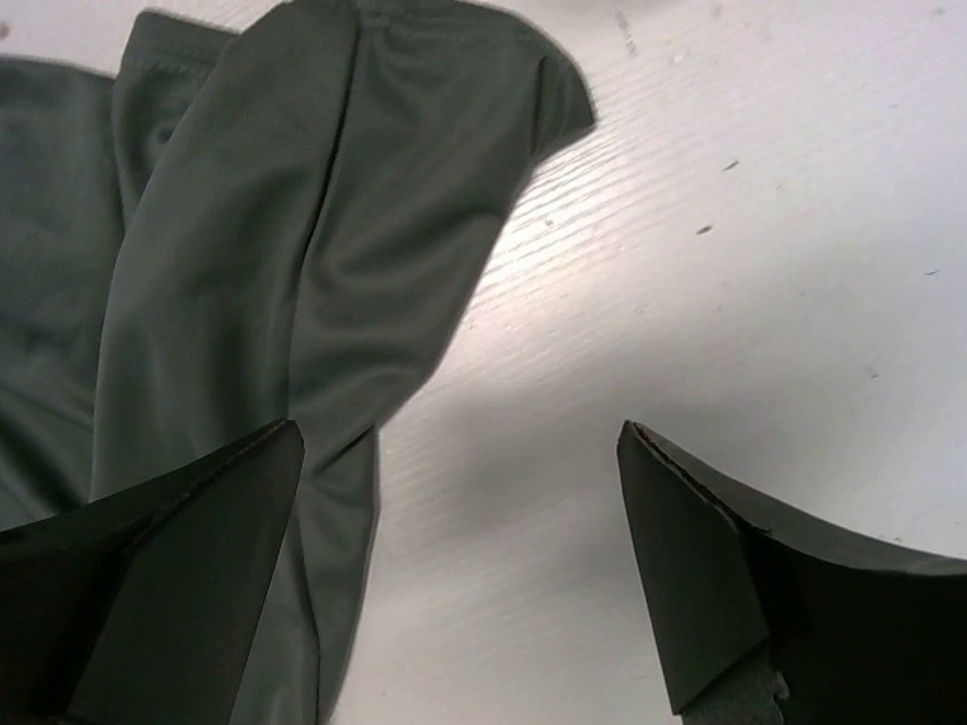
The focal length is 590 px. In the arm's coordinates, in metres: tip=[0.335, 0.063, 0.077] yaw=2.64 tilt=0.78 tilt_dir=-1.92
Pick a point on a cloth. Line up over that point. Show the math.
Cloth: pixel (253, 219)
Where the gripper would land: (494, 395)
Error right in the image ≈ -0.077 m
Error up in the image ≈ 0.059 m
Image right, in the arm's axes = (cos(yaw), sin(yaw)) = (cos(2.64), sin(2.64)) = (-0.877, 0.481)
Image up, in the arm's axes = (-sin(yaw), cos(yaw)) = (-0.481, -0.877)
Move = error right * image right + error up * image up = -0.077 * (-0.877, 0.481) + 0.059 * (-0.481, -0.877) = (0.039, -0.089) m
Goal = tip + move = (0.335, 0.063) + (0.039, -0.089) = (0.374, -0.026) m
Distance to move = sqrt(0.039^2 + (-0.089)^2) = 0.097 m
Lined up before moving (within 0.02 m)? 0.097 >= 0.02, so no
